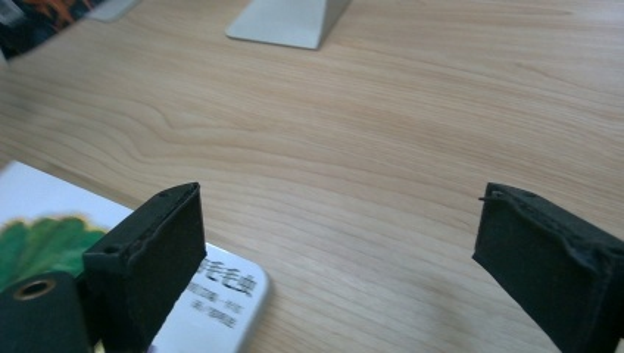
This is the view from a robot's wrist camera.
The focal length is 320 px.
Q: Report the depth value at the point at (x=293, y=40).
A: 233 millimeters
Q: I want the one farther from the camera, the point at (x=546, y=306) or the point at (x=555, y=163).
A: the point at (x=555, y=163)
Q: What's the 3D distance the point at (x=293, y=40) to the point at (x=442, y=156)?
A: 139 millimeters
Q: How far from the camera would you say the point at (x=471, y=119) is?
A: 171 millimeters
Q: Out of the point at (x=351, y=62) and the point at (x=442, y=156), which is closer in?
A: the point at (x=442, y=156)
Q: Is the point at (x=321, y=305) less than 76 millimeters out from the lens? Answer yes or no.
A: no
